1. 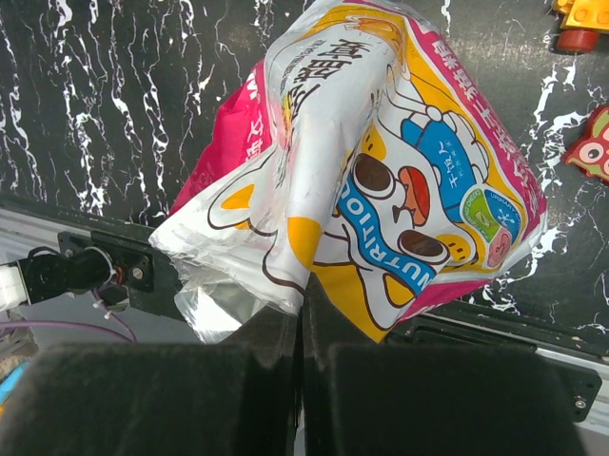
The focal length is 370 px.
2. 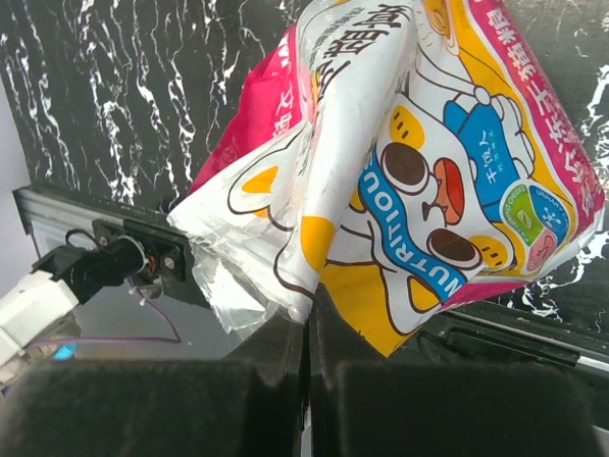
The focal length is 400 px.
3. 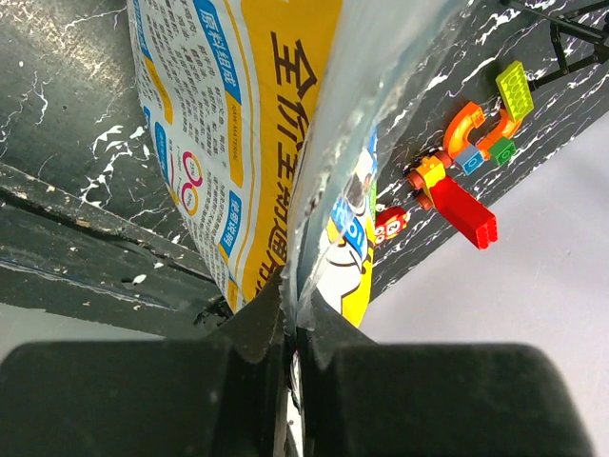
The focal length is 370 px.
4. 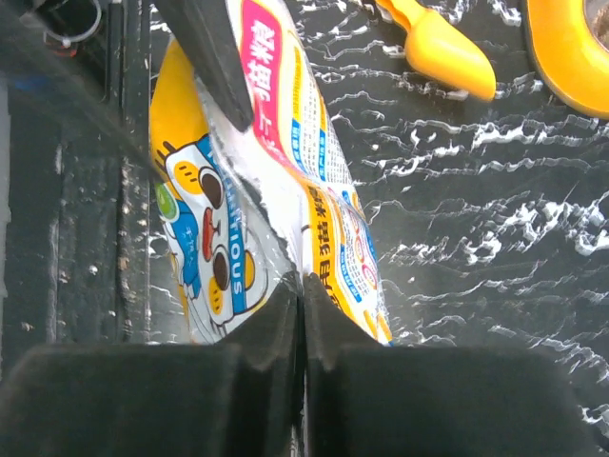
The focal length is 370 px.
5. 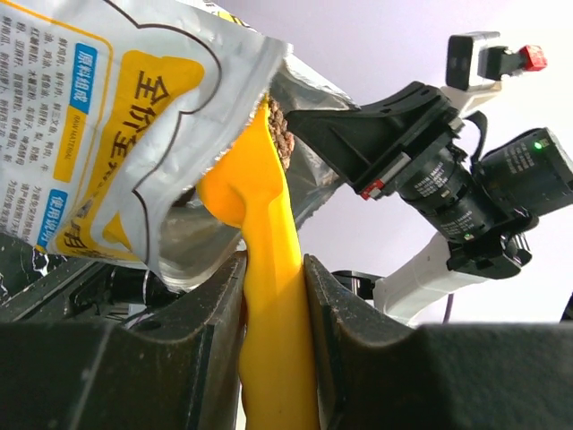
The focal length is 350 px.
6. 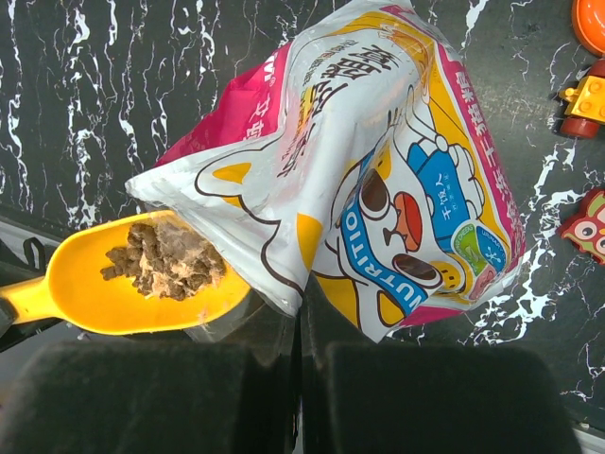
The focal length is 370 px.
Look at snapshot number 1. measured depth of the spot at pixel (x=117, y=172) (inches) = 21.7
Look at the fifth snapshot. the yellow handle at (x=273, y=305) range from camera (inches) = 4.6
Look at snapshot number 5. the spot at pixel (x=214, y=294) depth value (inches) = 3.8
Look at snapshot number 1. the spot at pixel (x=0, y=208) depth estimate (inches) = 27.0
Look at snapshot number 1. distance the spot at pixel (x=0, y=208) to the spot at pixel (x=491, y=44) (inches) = 32.5
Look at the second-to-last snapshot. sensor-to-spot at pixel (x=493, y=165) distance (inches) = 11.6
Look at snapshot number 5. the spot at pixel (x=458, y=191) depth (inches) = 12.1
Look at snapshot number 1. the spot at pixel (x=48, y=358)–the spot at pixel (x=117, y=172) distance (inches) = 23.0
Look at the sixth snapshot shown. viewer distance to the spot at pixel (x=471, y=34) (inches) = 13.8
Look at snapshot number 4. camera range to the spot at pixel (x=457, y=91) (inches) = 17.3
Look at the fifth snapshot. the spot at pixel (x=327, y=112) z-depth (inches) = 11.1
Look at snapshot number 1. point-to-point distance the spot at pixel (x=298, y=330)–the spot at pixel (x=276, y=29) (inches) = 15.6
